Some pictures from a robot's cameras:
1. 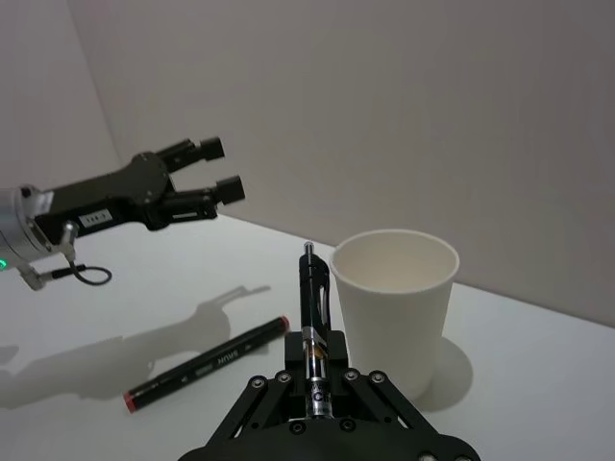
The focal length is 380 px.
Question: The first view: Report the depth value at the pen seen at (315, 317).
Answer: It's about 0.160 meters away.

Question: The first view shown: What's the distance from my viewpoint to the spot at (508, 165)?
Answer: About 0.336 meters from the camera.

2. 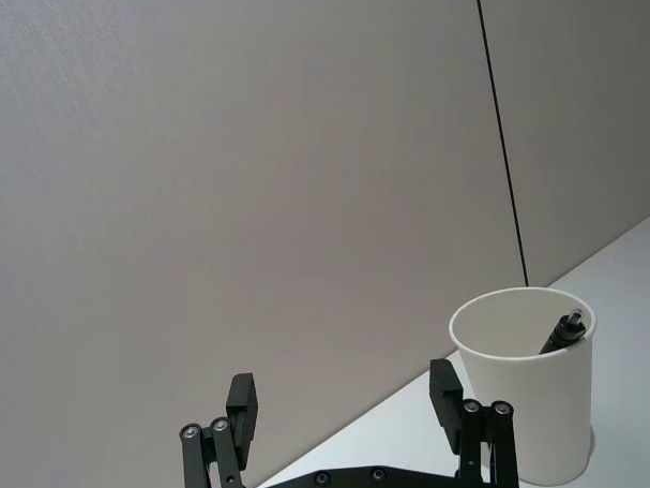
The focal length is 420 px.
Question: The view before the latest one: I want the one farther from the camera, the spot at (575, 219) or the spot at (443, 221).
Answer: The spot at (443, 221) is the more distant one.

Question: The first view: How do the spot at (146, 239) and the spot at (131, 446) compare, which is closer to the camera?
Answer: That's the spot at (131, 446).

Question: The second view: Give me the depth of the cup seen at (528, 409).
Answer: It's about 0.254 meters away.

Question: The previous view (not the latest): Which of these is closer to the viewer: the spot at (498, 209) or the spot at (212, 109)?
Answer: That's the spot at (498, 209).

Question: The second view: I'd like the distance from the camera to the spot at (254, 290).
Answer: 0.331 meters.

